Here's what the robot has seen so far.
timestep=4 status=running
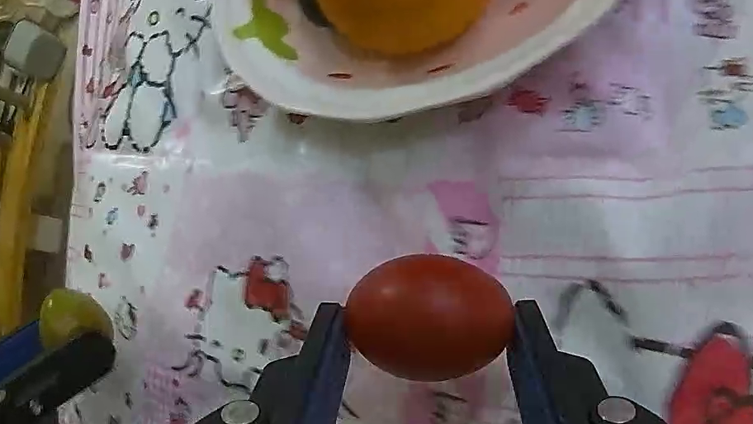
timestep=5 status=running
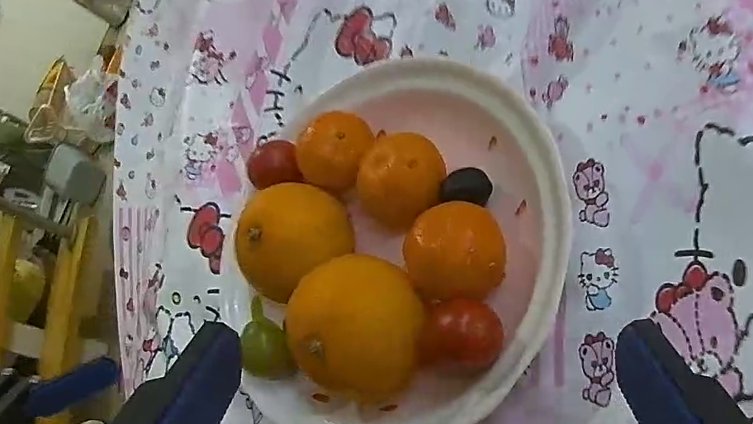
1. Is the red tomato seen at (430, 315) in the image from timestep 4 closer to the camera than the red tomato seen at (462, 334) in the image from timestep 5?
yes
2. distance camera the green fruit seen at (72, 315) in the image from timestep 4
5.8 in
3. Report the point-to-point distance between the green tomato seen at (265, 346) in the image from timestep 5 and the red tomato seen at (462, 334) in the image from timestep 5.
4.1 in
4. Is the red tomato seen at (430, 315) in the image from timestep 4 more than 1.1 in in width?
yes
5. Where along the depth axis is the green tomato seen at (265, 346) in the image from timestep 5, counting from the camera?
9.1 in
